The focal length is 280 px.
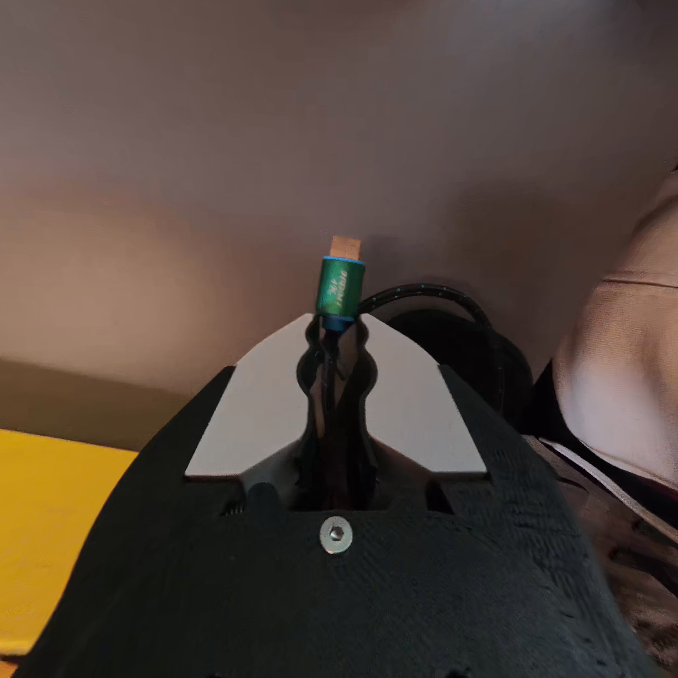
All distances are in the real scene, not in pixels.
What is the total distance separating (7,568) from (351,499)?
0.15 m

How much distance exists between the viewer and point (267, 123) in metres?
0.15

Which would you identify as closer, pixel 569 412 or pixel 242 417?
pixel 242 417

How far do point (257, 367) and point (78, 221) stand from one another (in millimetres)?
138

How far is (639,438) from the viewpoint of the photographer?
0.723 ft

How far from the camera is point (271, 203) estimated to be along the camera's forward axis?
0.16m

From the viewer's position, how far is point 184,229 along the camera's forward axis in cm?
15.4

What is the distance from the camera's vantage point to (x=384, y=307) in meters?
0.18

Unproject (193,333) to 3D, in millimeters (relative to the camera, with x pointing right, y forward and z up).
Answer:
(-86, 168, 3)

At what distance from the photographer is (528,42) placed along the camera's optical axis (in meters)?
0.16

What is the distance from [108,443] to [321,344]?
15.2 centimetres

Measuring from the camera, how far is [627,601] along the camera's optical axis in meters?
1.47

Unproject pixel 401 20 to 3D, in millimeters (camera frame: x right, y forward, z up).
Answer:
(32, 146, 164)

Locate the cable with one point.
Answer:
[432, 290]

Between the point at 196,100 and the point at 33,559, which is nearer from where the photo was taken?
the point at 33,559

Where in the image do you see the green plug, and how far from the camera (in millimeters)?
[339,286], 127 millimeters

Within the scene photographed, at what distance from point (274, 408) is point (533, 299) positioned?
19.6cm

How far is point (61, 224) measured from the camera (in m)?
0.14

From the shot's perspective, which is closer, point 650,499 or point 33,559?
point 33,559
